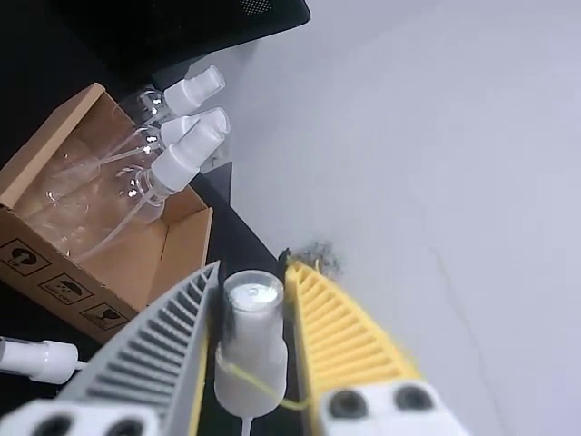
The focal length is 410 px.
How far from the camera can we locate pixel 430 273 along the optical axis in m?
0.812

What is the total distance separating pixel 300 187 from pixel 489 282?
0.518m

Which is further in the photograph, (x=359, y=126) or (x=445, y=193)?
(x=359, y=126)

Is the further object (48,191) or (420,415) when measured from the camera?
(48,191)

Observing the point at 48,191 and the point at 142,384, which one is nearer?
the point at 142,384

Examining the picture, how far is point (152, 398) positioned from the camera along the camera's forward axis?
0.079 metres

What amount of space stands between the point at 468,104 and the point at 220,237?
0.651 m

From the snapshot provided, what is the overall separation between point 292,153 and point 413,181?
38.1 centimetres

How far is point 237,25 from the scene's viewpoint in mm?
524

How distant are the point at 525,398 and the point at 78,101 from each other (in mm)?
751

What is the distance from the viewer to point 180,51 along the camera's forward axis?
0.599 metres

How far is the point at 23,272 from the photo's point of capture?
236 mm

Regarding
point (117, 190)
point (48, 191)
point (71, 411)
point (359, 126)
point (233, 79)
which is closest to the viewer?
point (71, 411)

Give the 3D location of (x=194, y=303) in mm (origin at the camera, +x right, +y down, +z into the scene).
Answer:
(-22, 23, 106)

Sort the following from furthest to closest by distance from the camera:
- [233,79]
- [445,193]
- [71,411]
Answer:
[233,79] > [445,193] > [71,411]

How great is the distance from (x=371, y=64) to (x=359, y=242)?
469mm

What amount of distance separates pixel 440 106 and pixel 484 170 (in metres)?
0.185

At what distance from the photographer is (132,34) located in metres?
0.592

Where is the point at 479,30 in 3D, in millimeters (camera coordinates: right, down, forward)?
(440, -404, 916)

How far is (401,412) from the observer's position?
74 millimetres

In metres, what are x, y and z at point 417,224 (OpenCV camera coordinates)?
(0.285, 0.025, 0.864)

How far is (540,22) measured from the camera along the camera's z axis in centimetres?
85.0

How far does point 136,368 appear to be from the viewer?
0.276 feet
